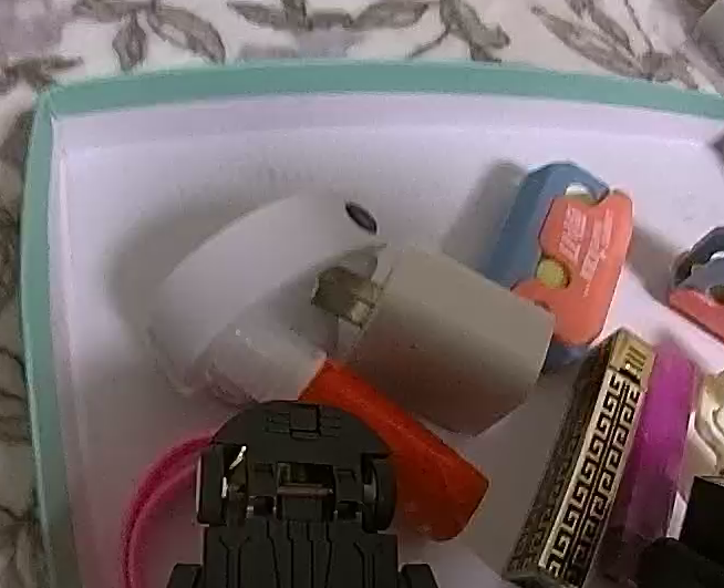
Q1. Checking: how far is the spot at pixel (361, 336) from my camera right now, in cm?
A1. 16.3 cm.

Q2. Checking: how far is the spot at pixel (224, 186) from my camera right now, in cm?
A2. 21.0 cm.

Q3. Checking: how far is the spot at pixel (506, 484) from my camera right now, in cm?
A3. 18.8 cm.

Q4. Checking: how far is the spot at pixel (717, 553) from my camera right now, in cm?
A4. 13.9 cm.

Q5. Checking: how far is the spot at pixel (448, 567) from my camera right now, in cm?
A5. 17.3 cm.

Q6. Checking: how far is the spot at pixel (306, 424) from my camera right now, in cm?
A6. 11.9 cm.

Q7. What's the distance from my viewpoint to the spot at pixel (543, 508), in cm?
A7. 17.5 cm.

